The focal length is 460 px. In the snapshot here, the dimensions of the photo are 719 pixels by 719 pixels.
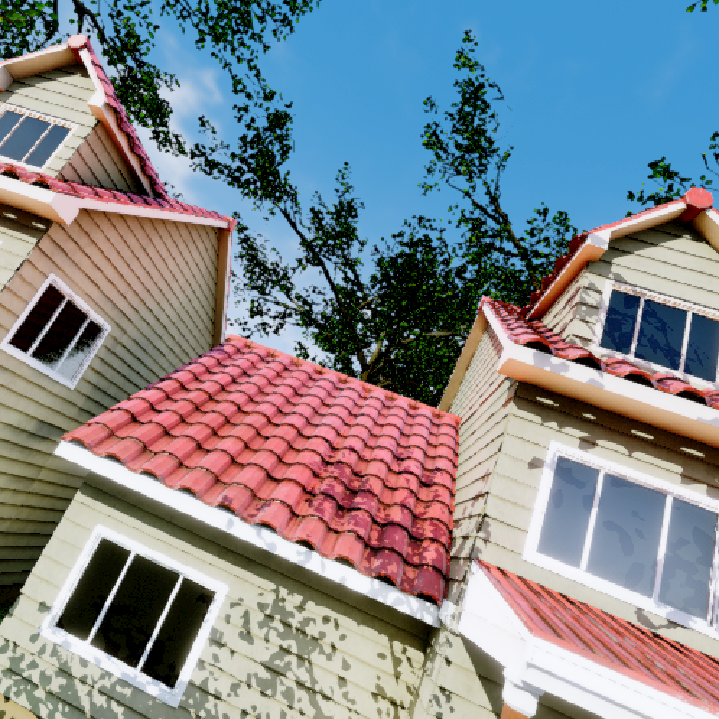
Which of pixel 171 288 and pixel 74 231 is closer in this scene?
pixel 74 231

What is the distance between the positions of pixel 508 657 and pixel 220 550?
3.84m

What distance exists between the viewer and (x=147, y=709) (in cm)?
519

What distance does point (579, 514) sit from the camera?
17.7ft

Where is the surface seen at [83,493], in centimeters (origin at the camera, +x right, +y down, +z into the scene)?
(-384, 185, 608)

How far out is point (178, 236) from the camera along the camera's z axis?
9.98 metres

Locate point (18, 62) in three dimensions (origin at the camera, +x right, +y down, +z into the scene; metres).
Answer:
(-5.94, -5.15, 7.62)

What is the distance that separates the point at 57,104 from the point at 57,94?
0.25 meters

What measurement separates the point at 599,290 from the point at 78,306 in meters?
8.25

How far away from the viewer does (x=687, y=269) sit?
658 cm

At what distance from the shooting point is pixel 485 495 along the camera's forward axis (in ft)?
17.8

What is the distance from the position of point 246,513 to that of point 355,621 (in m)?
1.88

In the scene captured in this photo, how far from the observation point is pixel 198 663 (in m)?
5.40

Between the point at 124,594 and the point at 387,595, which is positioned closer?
the point at 387,595

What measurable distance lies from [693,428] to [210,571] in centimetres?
596

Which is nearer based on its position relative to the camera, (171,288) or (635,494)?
(635,494)

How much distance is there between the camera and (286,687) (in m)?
5.34

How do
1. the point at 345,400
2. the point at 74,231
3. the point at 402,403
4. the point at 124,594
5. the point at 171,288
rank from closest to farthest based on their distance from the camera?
the point at 124,594 < the point at 74,231 < the point at 345,400 < the point at 402,403 < the point at 171,288

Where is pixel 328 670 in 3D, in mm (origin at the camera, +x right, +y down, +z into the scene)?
(-388, 3702, 5436)

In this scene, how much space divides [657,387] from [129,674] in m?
6.98

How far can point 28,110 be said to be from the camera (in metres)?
7.54

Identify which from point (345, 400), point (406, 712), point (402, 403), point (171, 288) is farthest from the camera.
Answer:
point (171, 288)

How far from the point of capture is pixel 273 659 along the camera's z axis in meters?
5.45
